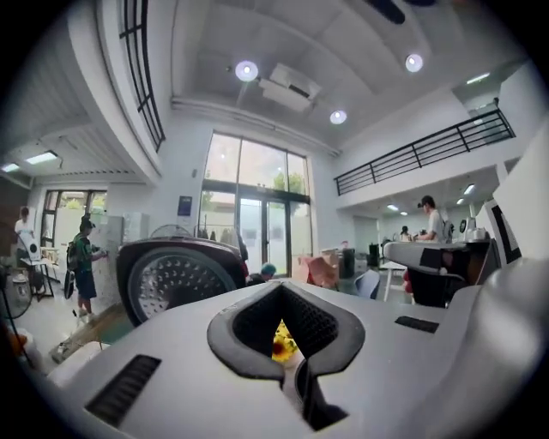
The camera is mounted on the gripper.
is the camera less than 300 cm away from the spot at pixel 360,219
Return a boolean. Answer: false
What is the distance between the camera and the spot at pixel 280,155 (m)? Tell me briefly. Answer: From where the picture was taken, the spot at pixel 280,155 is about 4.532 m away.
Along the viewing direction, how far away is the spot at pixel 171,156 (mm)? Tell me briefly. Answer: The distance from the camera to the spot at pixel 171,156 is 2515 mm.
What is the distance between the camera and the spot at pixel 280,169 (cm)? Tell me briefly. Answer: The spot at pixel 280,169 is at a depth of 442.5 cm.
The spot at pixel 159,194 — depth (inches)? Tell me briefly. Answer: The spot at pixel 159,194 is at a depth of 91.1 in.
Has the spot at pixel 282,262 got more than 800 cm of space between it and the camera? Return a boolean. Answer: false
